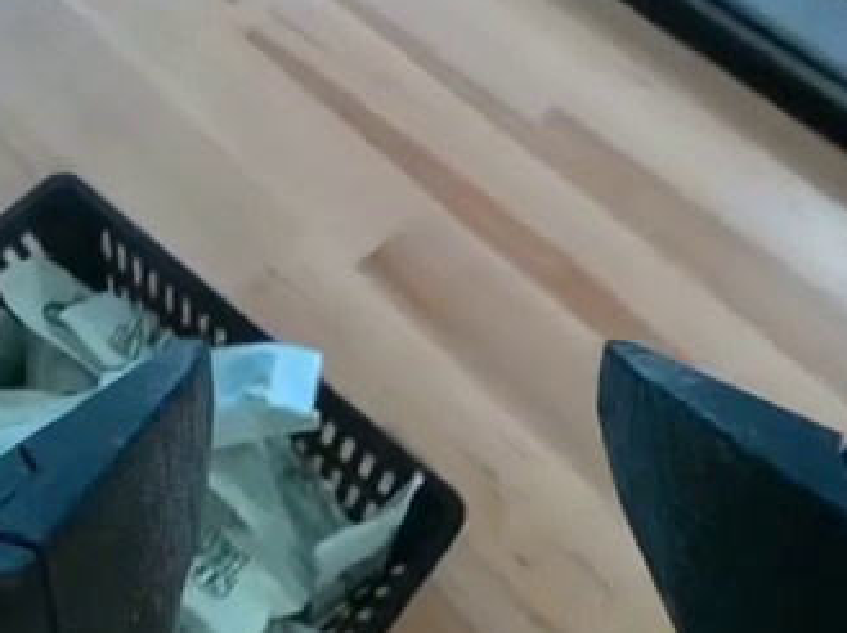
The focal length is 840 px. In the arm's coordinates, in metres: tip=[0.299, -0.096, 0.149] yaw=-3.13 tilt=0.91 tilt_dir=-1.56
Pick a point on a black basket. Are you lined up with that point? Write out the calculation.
Black basket: at (63, 225)
Spot straight below the gripper: (389, 540)
Error right in the picture ~ -0.098 m
Error up in the picture ~ 0.094 m
Picture right, in the arm's axes = (cos(yaw), sin(yaw)) = (cos(-3.13), sin(-3.13)) = (-1.000, -0.012)
Picture up, in the arm's axes = (-sin(yaw), cos(yaw)) = (0.012, -1.000)
Move = error right * picture right + error up * picture up = -0.098 * (-1.000, -0.012) + 0.094 * (0.012, -1.000) = (0.099, -0.093) m
Goal = tip + move = (0.299, -0.096) + (0.099, -0.093) = (0.398, -0.189) m
Length of the move = sqrt(0.099**2 + (-0.093)**2) = 0.136 m
Lined up (within 0.02 m)? 0.136 >= 0.02, so no
